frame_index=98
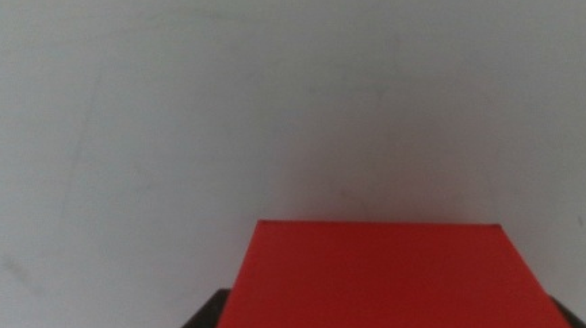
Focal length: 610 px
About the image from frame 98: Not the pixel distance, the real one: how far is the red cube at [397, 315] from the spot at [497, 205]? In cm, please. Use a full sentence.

A straight line from the red cube at [397, 315] to the spot at [497, 205] would be 5.0 centimeters long.

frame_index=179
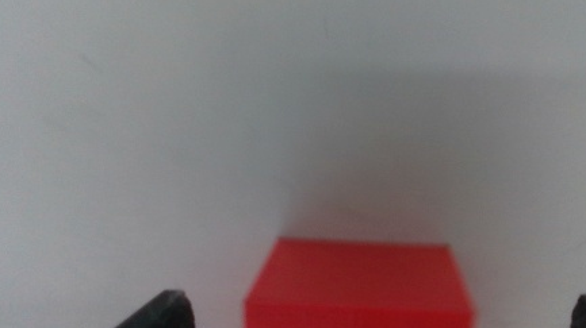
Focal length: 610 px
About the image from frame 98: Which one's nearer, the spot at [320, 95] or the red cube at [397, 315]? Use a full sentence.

When the spot at [320, 95] and the red cube at [397, 315] are compared by distance to the camera, the closer is the red cube at [397, 315].

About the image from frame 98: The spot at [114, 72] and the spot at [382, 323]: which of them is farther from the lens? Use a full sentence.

Ranking the spot at [114, 72] and the spot at [382, 323] by depth, the farther comes out as the spot at [114, 72].

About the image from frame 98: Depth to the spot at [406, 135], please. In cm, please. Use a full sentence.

The z-distance from the camera to the spot at [406, 135] is 13.2 centimeters.

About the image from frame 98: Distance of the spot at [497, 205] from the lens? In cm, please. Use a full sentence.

Relative to the camera, the spot at [497, 205] sits at a depth of 13.5 centimeters.

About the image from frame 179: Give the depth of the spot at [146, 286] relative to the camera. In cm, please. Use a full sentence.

The spot at [146, 286] has a depth from the camera of 19.1 centimeters.

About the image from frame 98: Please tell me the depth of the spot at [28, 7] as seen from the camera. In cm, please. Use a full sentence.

The camera is separated from the spot at [28, 7] by 13.0 centimeters.

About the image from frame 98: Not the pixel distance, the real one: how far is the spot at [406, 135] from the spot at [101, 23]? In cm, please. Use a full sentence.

distance from the spot at [406, 135] to the spot at [101, 23] is roughly 6.7 centimeters

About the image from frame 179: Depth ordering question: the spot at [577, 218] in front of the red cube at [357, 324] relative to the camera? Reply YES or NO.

NO

